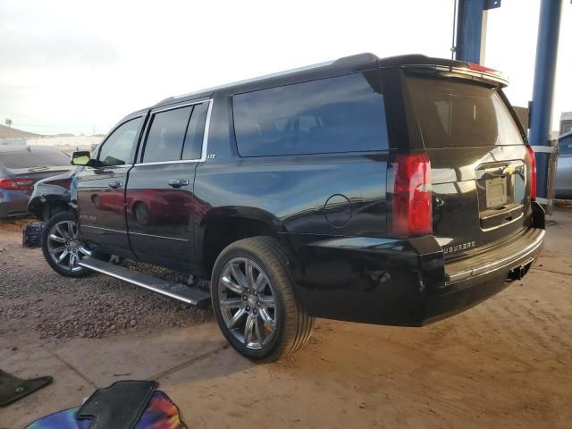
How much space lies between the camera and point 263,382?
299 centimetres

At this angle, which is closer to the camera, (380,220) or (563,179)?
(380,220)

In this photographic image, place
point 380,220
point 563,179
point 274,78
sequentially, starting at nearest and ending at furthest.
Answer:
point 380,220, point 274,78, point 563,179

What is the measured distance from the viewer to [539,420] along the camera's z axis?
2.50 meters

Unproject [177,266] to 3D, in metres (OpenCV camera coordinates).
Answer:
(-0.93, 0.45, 3.96)

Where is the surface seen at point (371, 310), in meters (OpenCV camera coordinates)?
(0.48, 0.54, 2.62)

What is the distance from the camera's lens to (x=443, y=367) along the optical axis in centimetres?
312

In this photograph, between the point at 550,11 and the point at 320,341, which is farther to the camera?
the point at 550,11

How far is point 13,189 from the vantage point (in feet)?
28.4

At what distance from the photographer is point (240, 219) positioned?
3402mm

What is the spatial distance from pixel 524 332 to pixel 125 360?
303 centimetres

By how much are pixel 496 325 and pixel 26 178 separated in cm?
844

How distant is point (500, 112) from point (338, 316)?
1.97m

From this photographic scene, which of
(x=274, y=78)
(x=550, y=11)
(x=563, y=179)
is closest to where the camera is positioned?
(x=274, y=78)

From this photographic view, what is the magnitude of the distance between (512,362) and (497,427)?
83 cm

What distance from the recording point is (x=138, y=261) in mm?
4477

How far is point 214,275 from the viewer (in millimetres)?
3428

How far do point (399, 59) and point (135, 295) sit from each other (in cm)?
349

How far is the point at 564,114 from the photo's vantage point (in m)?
27.6

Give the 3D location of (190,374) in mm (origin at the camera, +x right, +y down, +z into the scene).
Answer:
(-645, 1081, 3135)

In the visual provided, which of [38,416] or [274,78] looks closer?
[38,416]

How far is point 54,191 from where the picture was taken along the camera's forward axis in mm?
5945

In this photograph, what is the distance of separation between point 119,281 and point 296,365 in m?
2.89
